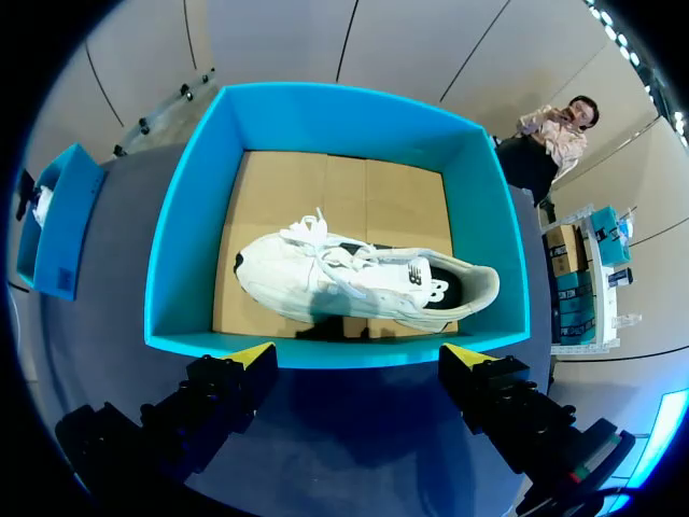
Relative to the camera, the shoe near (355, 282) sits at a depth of 200 millimetres.
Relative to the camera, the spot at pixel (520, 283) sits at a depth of 212 millimetres.
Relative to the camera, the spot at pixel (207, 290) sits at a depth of 235 millimetres.
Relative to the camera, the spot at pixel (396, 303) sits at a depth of 193 millimetres.
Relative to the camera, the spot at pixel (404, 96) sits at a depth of 1365 millimetres.
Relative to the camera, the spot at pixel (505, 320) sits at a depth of 229 millimetres.
